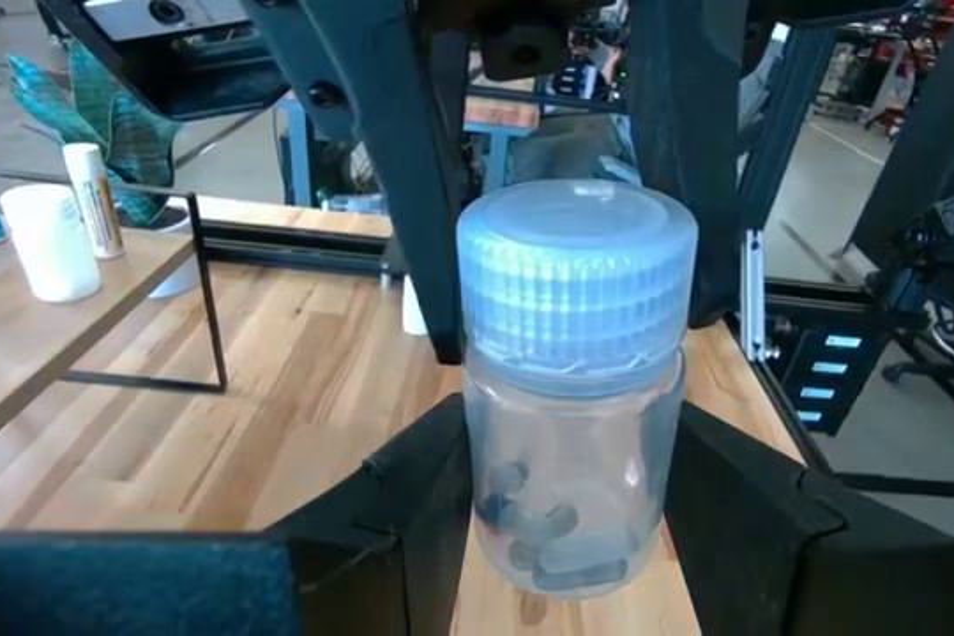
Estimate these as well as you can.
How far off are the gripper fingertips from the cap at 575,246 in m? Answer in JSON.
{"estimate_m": 0.045}

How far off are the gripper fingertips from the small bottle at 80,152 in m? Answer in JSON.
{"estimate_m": 0.388}

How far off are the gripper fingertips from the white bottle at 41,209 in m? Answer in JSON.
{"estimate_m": 0.351}

